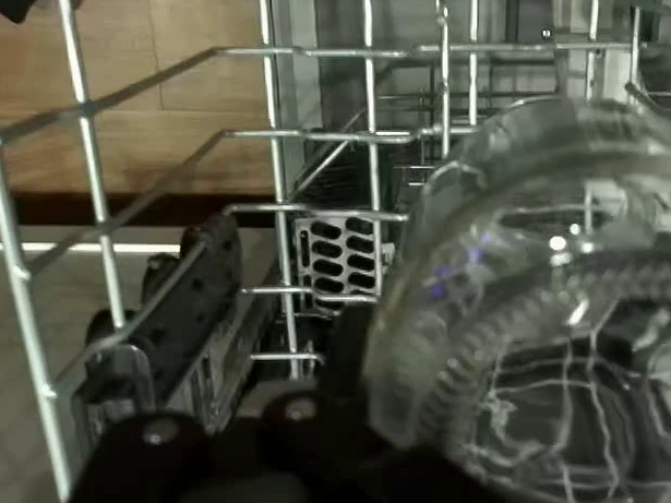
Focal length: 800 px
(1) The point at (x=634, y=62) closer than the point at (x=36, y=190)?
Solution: yes
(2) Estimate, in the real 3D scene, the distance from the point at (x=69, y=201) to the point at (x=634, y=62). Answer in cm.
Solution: roughly 89.2 cm
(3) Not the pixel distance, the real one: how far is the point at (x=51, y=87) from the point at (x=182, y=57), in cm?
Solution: roughly 17.6 cm
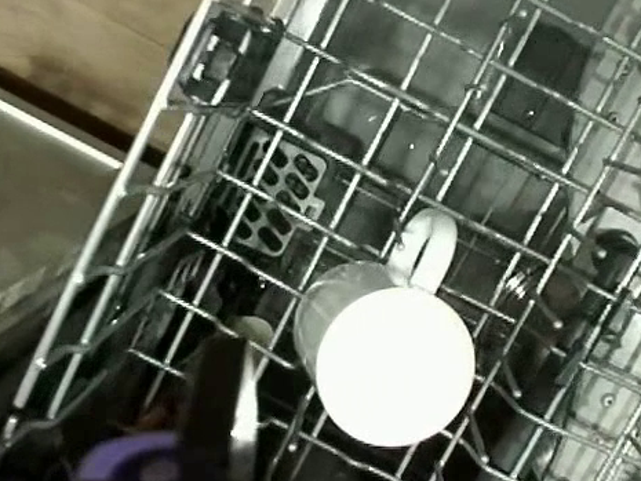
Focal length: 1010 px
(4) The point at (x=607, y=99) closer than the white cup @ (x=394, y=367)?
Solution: no
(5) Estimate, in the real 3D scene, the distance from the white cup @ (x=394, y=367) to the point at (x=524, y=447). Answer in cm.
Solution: roughly 13.0 cm
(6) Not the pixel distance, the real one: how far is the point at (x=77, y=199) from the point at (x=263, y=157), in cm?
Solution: roughly 28.9 cm
